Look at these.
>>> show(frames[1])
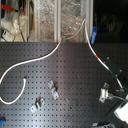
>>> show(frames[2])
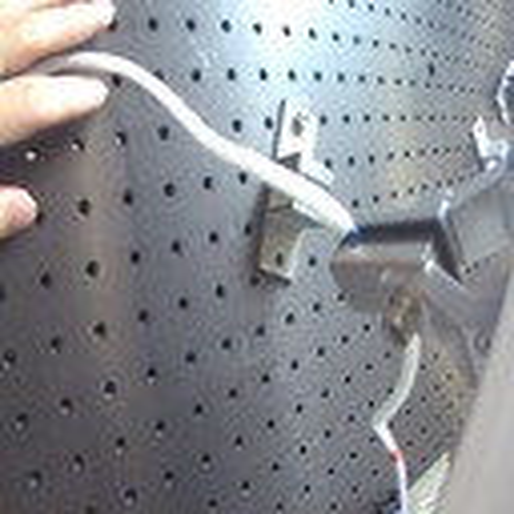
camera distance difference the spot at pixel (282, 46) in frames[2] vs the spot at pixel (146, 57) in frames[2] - 5.4 centimetres
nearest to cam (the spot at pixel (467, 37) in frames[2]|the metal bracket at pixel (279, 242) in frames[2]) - The metal bracket at pixel (279, 242) in frames[2]
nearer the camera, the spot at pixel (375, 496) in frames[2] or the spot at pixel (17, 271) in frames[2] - The spot at pixel (17, 271) in frames[2]
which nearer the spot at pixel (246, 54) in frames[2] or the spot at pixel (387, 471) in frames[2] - The spot at pixel (246, 54) in frames[2]
